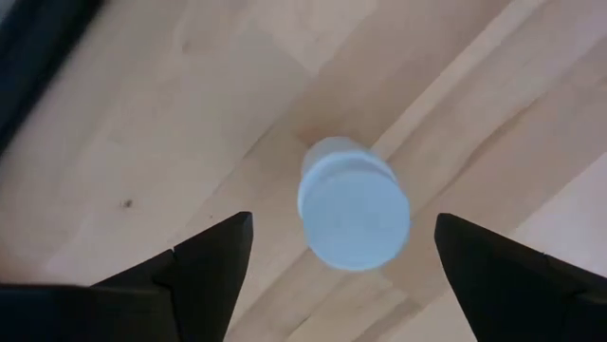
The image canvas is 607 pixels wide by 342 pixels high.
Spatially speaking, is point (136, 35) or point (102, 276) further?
point (102, 276)

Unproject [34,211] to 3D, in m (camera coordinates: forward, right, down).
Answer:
(0.182, -0.163, 0.023)

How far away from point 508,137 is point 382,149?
7.0 cm

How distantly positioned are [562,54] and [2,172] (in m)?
0.318

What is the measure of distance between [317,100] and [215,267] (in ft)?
0.369

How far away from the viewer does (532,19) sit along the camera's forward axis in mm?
155

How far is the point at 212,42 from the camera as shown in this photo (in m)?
0.161

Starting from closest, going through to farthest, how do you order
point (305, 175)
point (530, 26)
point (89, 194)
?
point (305, 175) → point (530, 26) → point (89, 194)

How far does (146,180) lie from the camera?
0.177 m

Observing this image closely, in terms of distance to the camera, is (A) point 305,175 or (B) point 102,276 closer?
(A) point 305,175

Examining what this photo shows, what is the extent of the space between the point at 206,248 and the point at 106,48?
0.479 feet

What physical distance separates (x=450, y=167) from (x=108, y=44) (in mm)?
199

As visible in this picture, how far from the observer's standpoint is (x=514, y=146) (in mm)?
170

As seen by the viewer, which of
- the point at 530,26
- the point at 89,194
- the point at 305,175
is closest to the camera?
the point at 305,175

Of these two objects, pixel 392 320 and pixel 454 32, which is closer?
pixel 454 32

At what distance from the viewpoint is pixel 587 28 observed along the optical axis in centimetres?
15.6

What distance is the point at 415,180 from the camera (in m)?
0.175

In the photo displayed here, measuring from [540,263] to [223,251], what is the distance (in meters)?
0.076

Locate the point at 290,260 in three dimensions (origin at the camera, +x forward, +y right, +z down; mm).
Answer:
(187, -9, 53)

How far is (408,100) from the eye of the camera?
0.166 m

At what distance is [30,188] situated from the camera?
0.179 metres

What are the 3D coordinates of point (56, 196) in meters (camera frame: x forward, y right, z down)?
(0.180, -0.149, 0.013)

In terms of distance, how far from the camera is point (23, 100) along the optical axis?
0.523 feet
